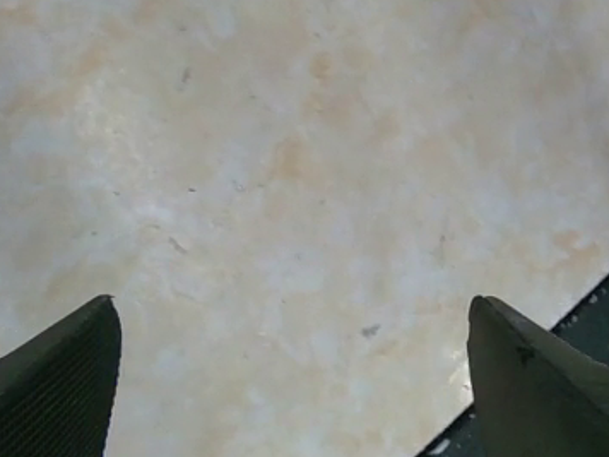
Along the optical axis, pixel 74,303 is offset behind pixel 14,394 by 0.19 metres.
Measured point to point, pixel 14,394 and pixel 361,172 are 0.29 metres apart.
In this image, the depth of pixel 361,172 is roughly 0.37 metres.
In camera coordinates, pixel 538,76 has a depth of 0.45 metres.
